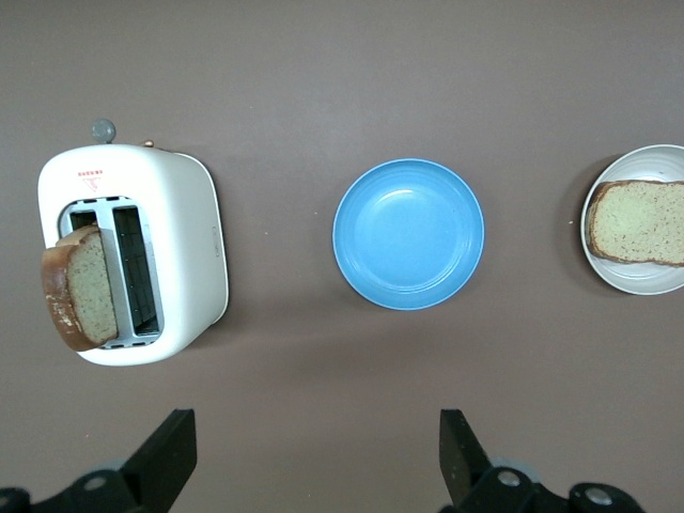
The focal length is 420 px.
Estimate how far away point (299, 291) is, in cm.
57.4
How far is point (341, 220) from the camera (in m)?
0.54
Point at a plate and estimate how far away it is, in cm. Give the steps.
Location: (409, 223)
Edges: (332, 234), (483, 234)
Apparent size = 483 − 332 = 151 px
Physical size ≈ 19.8 cm
Depth = focal length × physical size / apparent size = 420 × 19.8 / 151 = 55.1 cm
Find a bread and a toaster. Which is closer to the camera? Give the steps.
Bread: pixel (77, 289), depth ≈ 35.4 cm
Toaster: pixel (151, 200), depth ≈ 39.5 cm
Depths: 35.4 < 39.5
Closer to the camera: bread
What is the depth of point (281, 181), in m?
0.55
